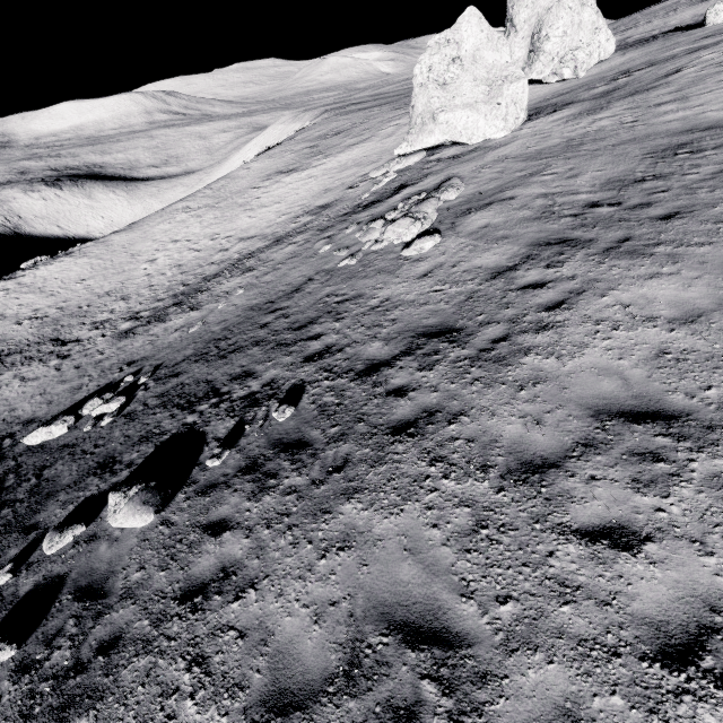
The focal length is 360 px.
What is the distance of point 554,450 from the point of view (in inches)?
204

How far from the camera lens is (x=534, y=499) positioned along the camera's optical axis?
4738 millimetres

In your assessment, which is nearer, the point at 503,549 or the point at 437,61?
the point at 503,549

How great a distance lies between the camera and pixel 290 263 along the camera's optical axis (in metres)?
18.4

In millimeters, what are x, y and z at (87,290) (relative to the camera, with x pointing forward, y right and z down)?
(31875, -24155, -6226)

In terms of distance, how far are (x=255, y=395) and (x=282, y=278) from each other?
29.5 feet

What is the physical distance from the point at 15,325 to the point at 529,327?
3879cm

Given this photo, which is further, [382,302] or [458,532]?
[382,302]

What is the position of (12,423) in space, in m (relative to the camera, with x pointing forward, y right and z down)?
(16.36, -15.77, 2.79)

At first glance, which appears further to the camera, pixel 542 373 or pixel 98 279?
pixel 98 279

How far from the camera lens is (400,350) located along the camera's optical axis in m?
8.48

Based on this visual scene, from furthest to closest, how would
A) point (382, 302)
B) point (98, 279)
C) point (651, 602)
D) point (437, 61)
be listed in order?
point (98, 279) > point (437, 61) > point (382, 302) > point (651, 602)

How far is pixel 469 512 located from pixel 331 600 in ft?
6.99

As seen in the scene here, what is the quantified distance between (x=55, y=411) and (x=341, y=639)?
17.1 meters

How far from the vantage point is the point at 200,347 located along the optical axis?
14.5 meters

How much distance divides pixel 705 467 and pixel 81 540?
10.8 metres

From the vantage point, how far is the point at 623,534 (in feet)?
13.5

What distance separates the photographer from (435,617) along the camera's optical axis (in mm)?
4121

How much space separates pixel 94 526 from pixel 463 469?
779 centimetres

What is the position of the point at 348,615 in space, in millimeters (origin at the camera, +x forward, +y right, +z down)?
(4449, -160, 3121)

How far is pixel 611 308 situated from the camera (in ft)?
22.6

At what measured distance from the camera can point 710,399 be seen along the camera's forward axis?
498cm

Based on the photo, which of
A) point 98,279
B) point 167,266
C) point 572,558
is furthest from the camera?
point 98,279
